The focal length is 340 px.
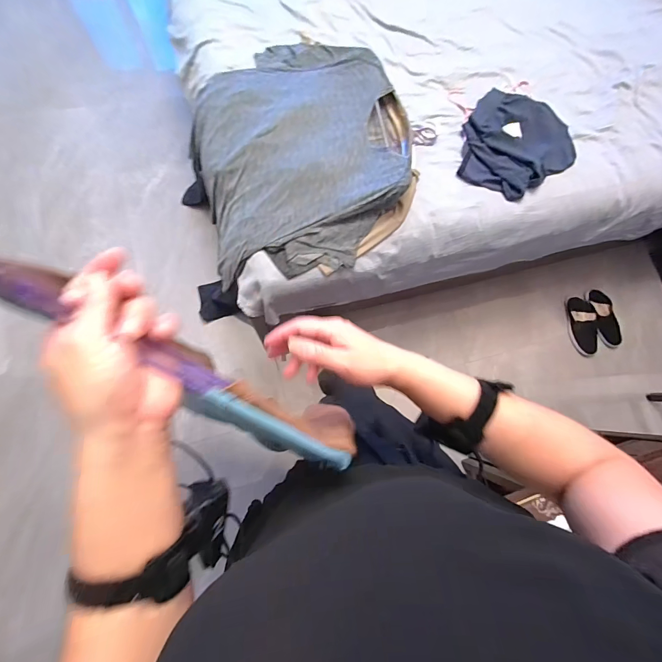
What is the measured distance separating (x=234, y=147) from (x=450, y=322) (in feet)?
3.56

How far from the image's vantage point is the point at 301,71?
915mm

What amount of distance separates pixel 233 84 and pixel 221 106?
0.07m

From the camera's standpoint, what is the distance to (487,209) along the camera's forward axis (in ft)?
3.09

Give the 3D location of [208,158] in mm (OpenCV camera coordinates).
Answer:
(-347, -490, 970)

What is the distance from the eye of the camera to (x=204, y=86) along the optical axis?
37.40 inches

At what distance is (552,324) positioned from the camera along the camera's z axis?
1504 millimetres

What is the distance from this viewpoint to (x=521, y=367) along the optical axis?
4.950 feet

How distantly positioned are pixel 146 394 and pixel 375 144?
2.808ft

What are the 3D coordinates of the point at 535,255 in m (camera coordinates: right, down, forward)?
(0.708, -0.258, 1.152)

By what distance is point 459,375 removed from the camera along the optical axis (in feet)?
1.13

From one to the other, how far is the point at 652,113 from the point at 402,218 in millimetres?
975

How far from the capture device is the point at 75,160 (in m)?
1.41

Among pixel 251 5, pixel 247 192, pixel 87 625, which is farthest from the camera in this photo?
pixel 251 5

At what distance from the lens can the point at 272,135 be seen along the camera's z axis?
0.85 metres

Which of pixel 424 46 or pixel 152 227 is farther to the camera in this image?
pixel 152 227

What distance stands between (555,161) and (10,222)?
6.171 feet

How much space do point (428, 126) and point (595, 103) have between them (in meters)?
0.58

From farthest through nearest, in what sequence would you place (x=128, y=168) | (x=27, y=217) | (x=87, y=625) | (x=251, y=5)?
1. (x=128, y=168)
2. (x=27, y=217)
3. (x=251, y=5)
4. (x=87, y=625)

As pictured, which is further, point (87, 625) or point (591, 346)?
point (591, 346)

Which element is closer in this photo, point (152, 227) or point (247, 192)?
point (247, 192)

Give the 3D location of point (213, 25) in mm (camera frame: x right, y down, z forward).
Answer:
(-324, -846, 945)

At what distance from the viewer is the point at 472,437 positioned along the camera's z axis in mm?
342
